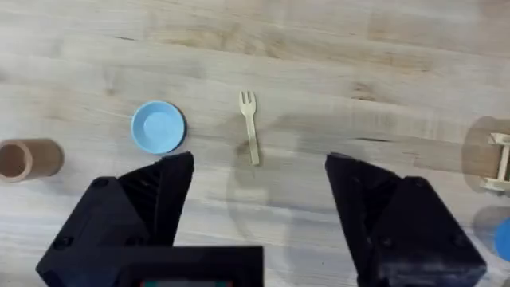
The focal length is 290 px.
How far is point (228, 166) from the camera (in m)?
0.444
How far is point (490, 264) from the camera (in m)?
0.446
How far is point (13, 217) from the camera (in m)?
0.443
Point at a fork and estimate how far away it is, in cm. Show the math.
Location: (249, 127)
Edge pixels: (246, 91), (254, 165)
Apparent size = sqrt((254 - 246)^2 + (165 - 91)^2) = 74 px
Real size: about 11.3 cm
Distance from the camera = focal length * real size / apparent size = 290 * 11.3 / 74 = 44.3 cm
